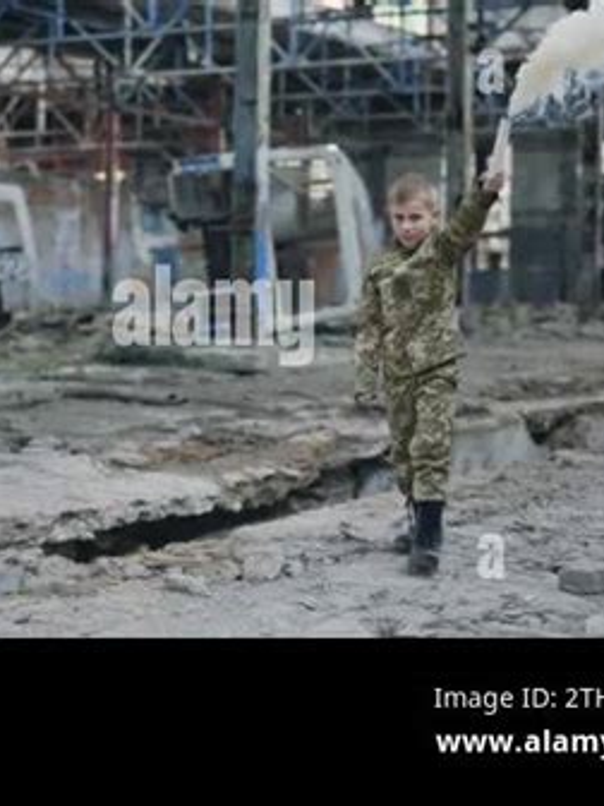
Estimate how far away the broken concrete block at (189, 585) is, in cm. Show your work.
Endpoints: (163, 578), (209, 589)
Real size ≈ 16.3 cm
Size in the image = √((209 - 163)² + (589 - 578)²) = 47 px
Focal length ≈ 1460 px
Depth = focal length × real size / size in the image = 1460 × 16.3 / 47 = 506.3 cm
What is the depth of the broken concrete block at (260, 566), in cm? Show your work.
Endpoints: (239, 566), (288, 566)
Real size ≈ 17.6 cm
Size in the image = 288 - 239 = 49 px
Depth = focal length × real size / size in the image = 1460 × 17.6 / 49 = 524.4 cm
